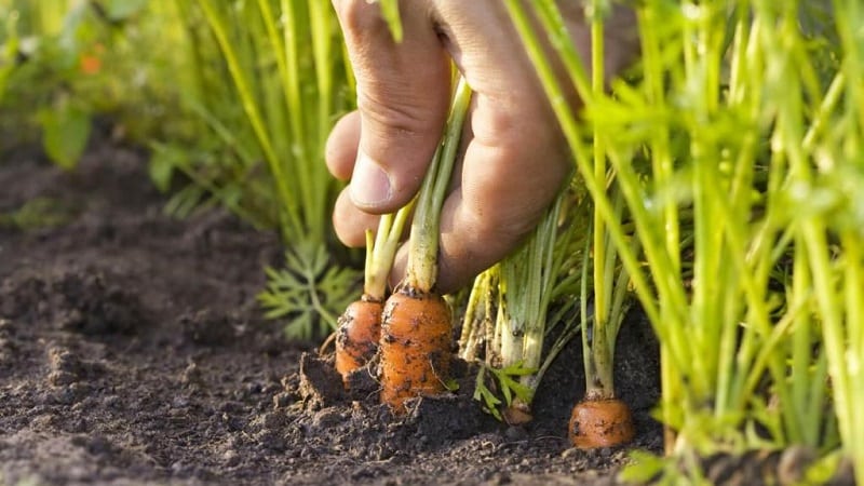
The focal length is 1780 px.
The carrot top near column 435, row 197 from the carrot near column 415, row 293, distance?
25 millimeters

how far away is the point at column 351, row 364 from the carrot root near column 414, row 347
28 millimeters

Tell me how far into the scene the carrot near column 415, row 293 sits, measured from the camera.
461 millimeters

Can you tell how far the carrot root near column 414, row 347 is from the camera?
458 millimeters

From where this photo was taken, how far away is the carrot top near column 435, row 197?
460 millimeters

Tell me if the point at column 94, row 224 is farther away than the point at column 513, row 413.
Yes

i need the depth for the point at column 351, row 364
479 millimeters

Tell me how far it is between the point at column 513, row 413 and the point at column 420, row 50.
97 millimeters

